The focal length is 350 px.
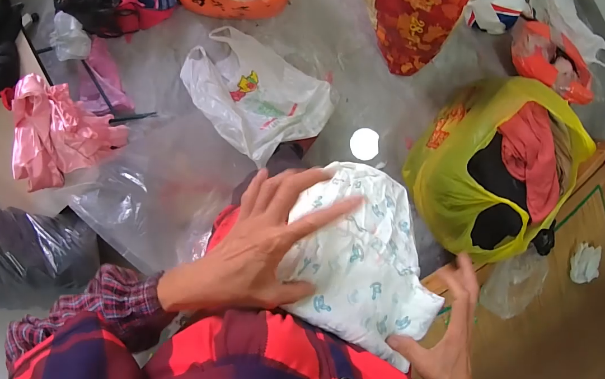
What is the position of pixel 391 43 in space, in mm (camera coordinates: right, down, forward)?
(292, -439, 974)

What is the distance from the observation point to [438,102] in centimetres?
115.8

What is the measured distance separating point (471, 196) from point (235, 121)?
660 millimetres

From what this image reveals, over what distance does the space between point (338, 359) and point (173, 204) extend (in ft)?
2.341

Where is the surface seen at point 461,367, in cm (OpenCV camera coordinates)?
(18.1, 18.2, 30.7)

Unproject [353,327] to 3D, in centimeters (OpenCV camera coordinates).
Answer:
(5.3, 13.0, 31.3)

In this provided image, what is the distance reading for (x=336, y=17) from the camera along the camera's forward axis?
1.101 m

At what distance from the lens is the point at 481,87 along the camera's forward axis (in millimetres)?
926

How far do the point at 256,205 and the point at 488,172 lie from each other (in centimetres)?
62.6

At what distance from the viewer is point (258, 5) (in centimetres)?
93.4

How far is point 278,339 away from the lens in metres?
0.224

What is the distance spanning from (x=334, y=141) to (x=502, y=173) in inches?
24.52

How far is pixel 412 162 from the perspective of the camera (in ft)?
3.758

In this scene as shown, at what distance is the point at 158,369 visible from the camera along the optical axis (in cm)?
22.0

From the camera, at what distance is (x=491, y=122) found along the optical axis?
28.93 inches

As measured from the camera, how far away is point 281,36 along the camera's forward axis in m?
1.119

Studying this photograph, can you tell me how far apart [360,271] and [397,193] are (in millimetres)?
173
